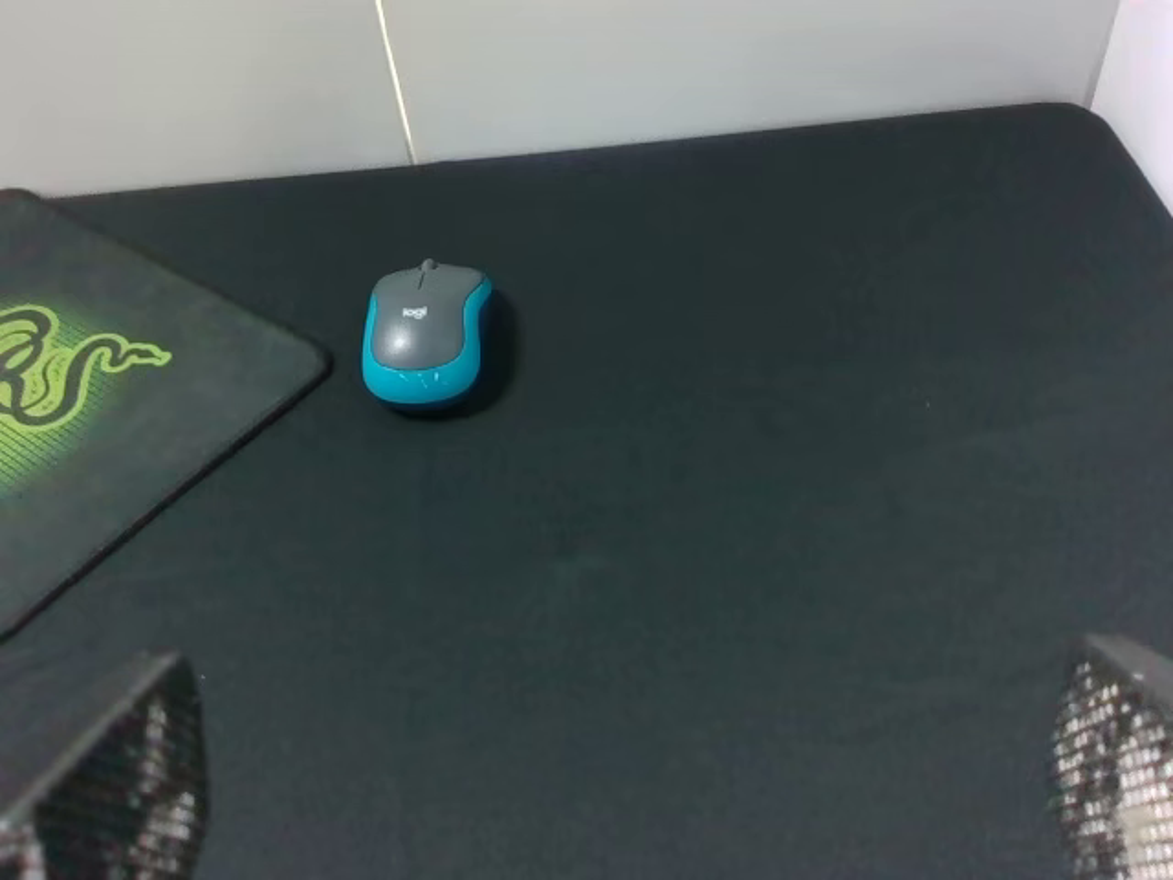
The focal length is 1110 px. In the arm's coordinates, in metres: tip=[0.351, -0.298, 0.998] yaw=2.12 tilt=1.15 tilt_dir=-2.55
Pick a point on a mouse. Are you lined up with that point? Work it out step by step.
Mouse: at (424, 332)
Spot straight below the gripper: below the picture
Offset right in the picture: about -0.085 m
Offset up in the picture: about 0.316 m
Picture right, in the arm's axes = (cos(yaw), sin(yaw)) = (cos(2.12), sin(2.12)) = (-0.522, 0.853)
Picture up, in the arm's axes = (-sin(yaw), cos(yaw)) = (-0.853, -0.522)
Move = offset right * picture right + offset up * picture up = -0.085 * (-0.522, 0.853) + 0.316 * (-0.853, -0.522) = (-0.225, -0.237) m
New position = tip + move = (0.351, -0.298) + (-0.225, -0.237) = (0.126, -0.535) m
Distance to move = sqrt((-0.225)^2 + (-0.237)^2) = 0.327 m
Lined up (within 0.02 m)? 0.327 >= 0.02, so no
